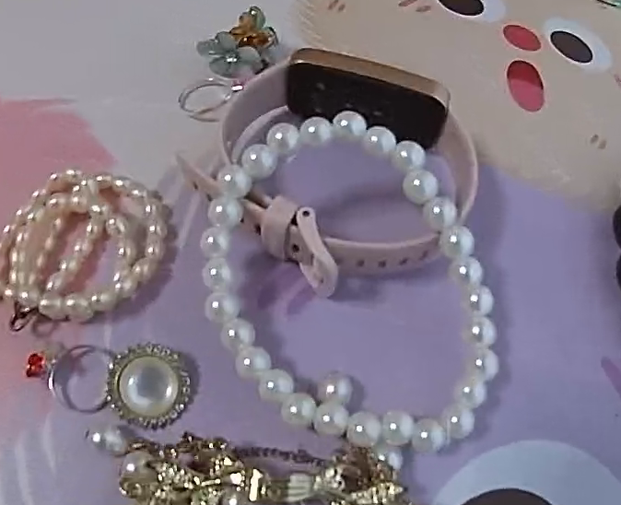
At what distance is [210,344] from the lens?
132mm

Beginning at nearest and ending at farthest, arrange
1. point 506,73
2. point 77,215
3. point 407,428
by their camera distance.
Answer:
point 407,428 → point 77,215 → point 506,73

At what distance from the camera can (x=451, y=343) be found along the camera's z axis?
5.35 inches

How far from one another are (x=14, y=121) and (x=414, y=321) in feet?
0.452

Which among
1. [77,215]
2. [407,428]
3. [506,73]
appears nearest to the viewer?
[407,428]

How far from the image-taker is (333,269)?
0.123 metres

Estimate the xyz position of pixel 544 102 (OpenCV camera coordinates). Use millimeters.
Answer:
(79, -55, 178)

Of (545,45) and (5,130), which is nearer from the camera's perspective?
(5,130)

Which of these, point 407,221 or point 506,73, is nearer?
point 407,221

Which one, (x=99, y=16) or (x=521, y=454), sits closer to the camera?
(x=521, y=454)

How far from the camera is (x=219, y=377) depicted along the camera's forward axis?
12.8 cm

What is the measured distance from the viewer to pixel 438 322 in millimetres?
138

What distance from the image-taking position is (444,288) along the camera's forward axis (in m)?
0.143

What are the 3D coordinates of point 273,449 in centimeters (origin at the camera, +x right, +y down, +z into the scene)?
(-0.8, 4.4, 12.1)

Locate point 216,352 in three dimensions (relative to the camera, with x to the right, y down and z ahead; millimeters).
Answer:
(-22, 23, 131)

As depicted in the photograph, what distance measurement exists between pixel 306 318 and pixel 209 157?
55 mm

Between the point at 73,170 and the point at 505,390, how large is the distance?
13.0 cm

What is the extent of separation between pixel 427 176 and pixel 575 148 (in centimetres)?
7.8

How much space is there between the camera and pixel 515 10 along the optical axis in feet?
0.664

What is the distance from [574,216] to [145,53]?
0.472 feet

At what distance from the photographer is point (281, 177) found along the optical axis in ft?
0.508

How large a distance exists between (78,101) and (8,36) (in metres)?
0.057

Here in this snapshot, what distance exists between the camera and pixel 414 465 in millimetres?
121
